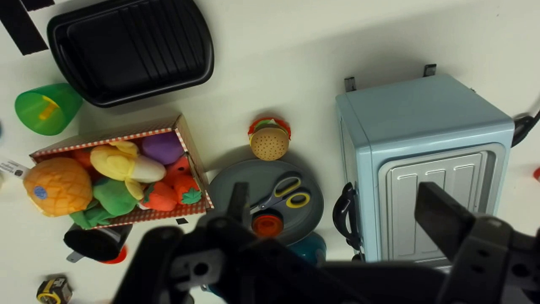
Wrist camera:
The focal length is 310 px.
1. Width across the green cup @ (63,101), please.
10 centimeters
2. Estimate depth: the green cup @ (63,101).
51 centimeters
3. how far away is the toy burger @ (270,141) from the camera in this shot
54 centimeters
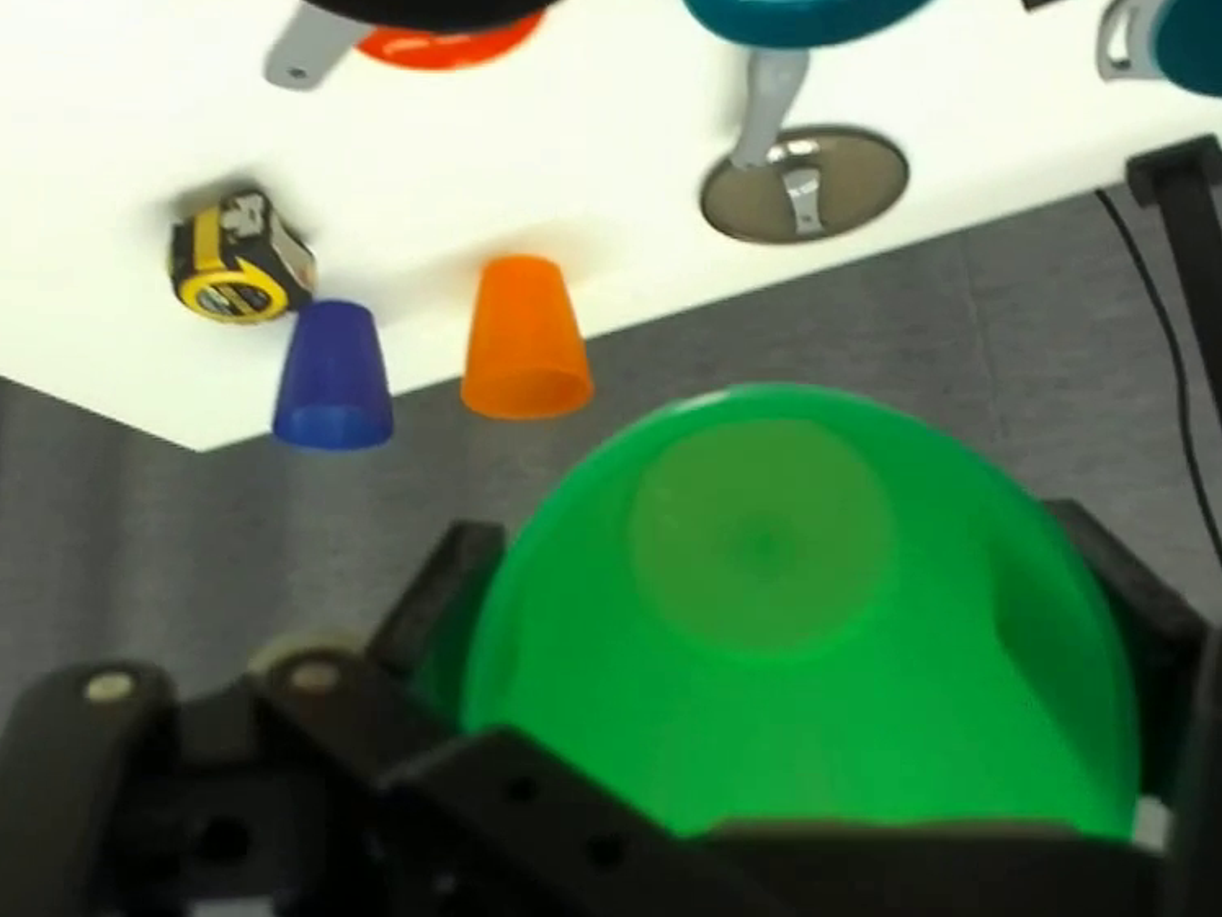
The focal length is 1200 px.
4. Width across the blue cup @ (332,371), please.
6 centimeters
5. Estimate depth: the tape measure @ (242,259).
63 centimeters
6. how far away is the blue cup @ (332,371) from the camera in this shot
73 centimeters
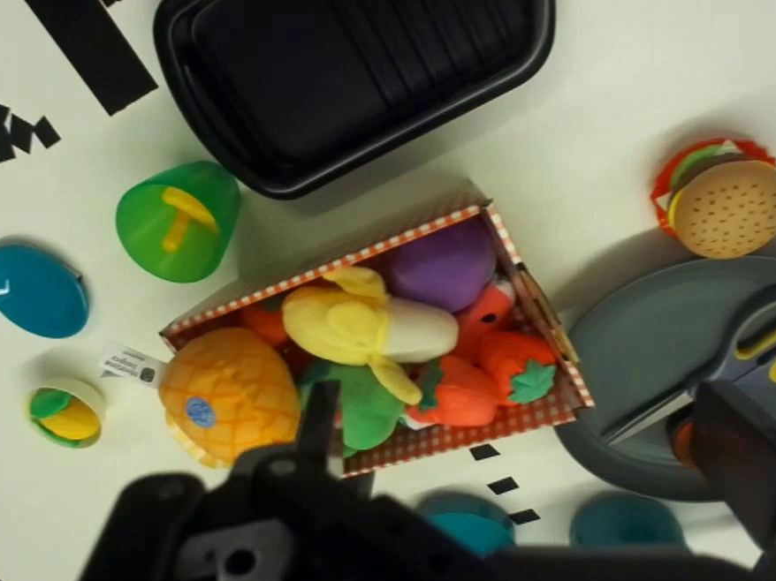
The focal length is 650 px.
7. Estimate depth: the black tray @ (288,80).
46 centimeters
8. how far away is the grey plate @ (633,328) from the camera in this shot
52 centimeters
